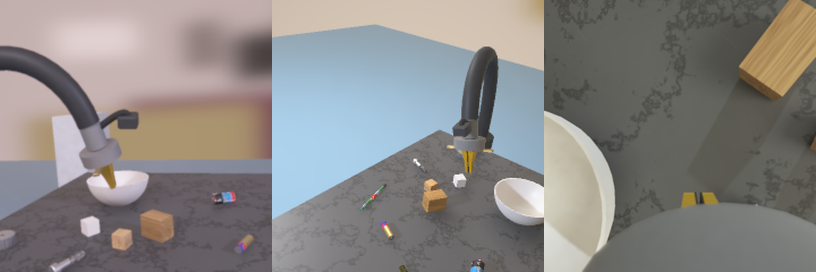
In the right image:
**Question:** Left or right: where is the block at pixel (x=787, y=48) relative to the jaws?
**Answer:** right

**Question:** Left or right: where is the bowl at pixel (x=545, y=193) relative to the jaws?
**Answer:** left

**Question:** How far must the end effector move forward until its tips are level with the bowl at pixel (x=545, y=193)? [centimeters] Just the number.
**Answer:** 11.4

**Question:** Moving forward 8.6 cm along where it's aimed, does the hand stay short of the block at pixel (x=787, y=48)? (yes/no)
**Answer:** no

